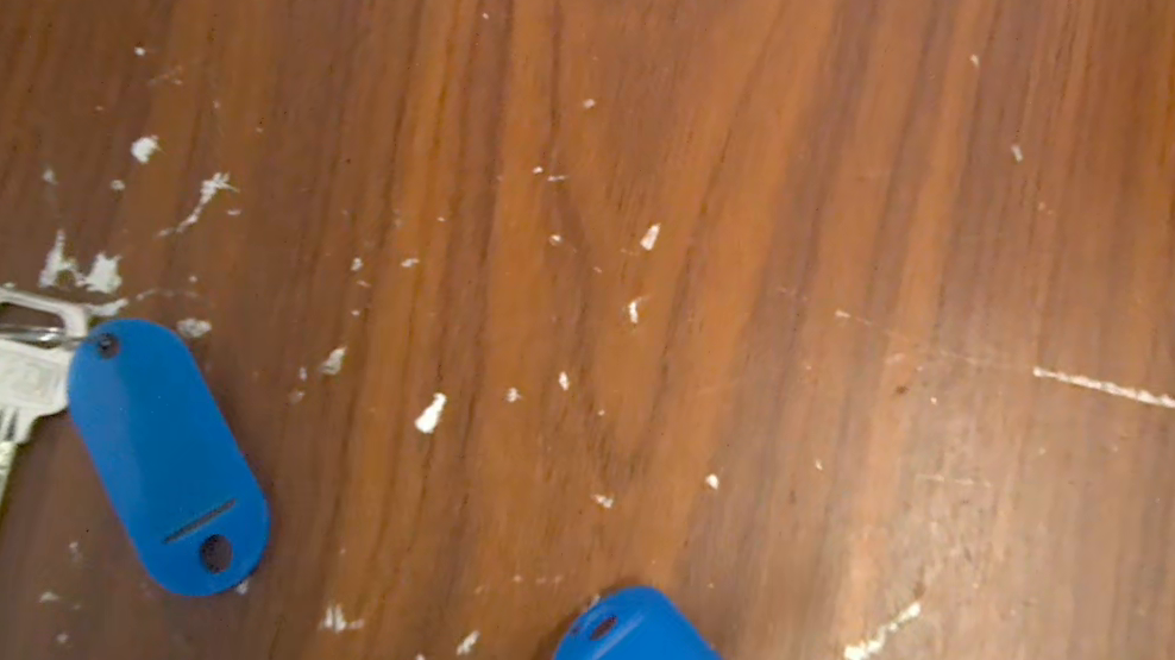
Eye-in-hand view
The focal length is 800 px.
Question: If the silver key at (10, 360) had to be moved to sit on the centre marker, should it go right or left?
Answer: right

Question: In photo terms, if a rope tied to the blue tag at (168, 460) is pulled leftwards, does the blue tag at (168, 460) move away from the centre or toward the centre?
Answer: away from the centre

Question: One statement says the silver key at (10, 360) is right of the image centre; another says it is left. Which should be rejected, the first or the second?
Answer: the first

